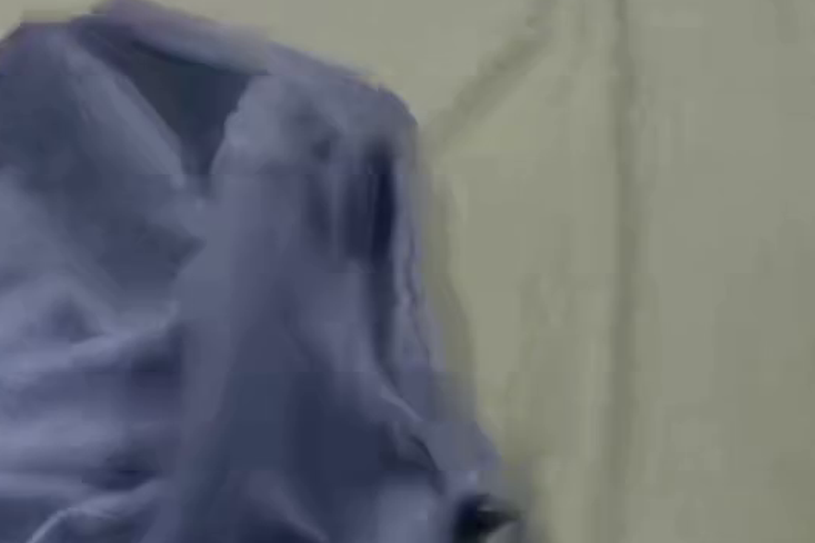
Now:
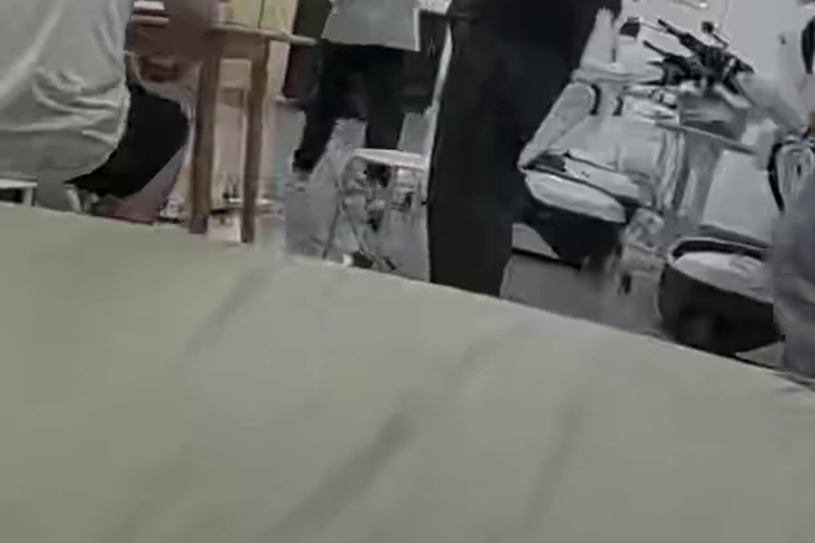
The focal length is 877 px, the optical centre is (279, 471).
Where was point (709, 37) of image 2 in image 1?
out of view
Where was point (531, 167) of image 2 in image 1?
out of view
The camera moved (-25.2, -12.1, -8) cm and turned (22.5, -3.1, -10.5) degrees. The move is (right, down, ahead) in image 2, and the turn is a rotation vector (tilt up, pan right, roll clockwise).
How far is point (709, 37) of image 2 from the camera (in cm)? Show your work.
In image 1: out of view, so can't triangulate
Depth by eye ≈ 230.4 cm
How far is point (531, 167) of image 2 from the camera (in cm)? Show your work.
In image 1: out of view, so can't triangulate
Depth by eye ≈ 360.5 cm
